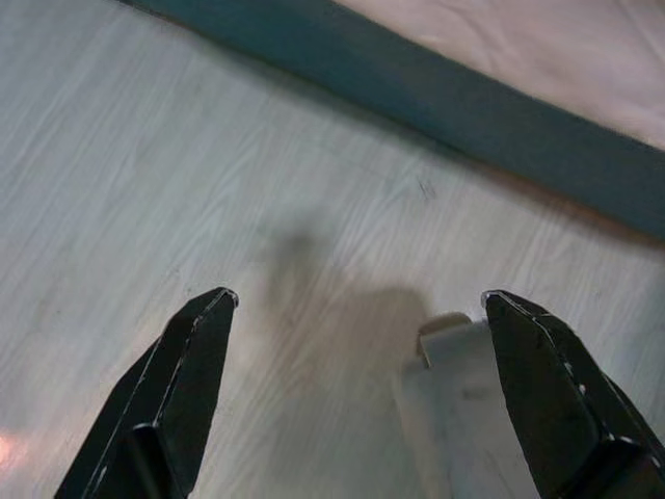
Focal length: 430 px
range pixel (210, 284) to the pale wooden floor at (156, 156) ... 167 mm
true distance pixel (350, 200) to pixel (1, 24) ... 527 mm
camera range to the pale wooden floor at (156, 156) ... 489 mm
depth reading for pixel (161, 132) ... 494 mm
